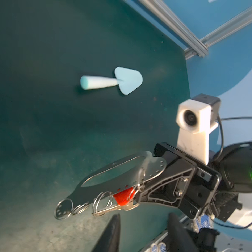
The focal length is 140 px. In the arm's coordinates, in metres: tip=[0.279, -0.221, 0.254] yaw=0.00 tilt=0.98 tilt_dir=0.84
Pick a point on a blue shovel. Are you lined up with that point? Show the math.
Blue shovel: pixel (128, 80)
Spot straight below the gripper: (86, 201)
Gap right in the image ≈ 0.163 m
Gap up in the image ≈ 0.267 m
Image right, in the arm's axes = (cos(yaw), sin(yaw)) = (cos(0.00), sin(0.00)) = (1.000, 0.000)
Image up, in the arm's axes = (-sin(yaw), cos(yaw)) = (0.000, 1.000)
Move = gap right × image right + gap up × image up = 0.163 × (1.000, 0.000) + 0.267 × (0.000, 1.000) = (0.163, 0.267) m
Target = tip + move = (0.279, -0.221) + (0.163, 0.267) = (0.442, 0.046) m
Length of the move = √(0.163² + 0.267²) = 0.313 m
Lined up (within 0.02 m)? 0.313 ≥ 0.02, so no
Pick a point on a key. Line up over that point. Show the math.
Key: pixel (118, 208)
Spot straight below the gripper: (86, 201)
Gap right in the image ≈ 0.026 m
Gap up in the image ≈ -0.008 m
Image right, in the arm's axes = (cos(yaw), sin(yaw)) = (cos(0.00), sin(0.00)) = (1.000, 0.000)
Image up, in the arm's axes = (-sin(yaw), cos(yaw)) = (0.000, 1.000)
Move = gap right × image right + gap up × image up = 0.026 × (1.000, 0.000) + (-0.008) × (0.000, 1.000) = (0.026, -0.008) m
Target = tip + move = (0.279, -0.221) + (0.026, -0.008) = (0.305, -0.229) m
Length of the move = √(0.026² + (-0.008)²) = 0.027 m
Lined up already (within 0.02 m)? 0.027 ≥ 0.02, so no
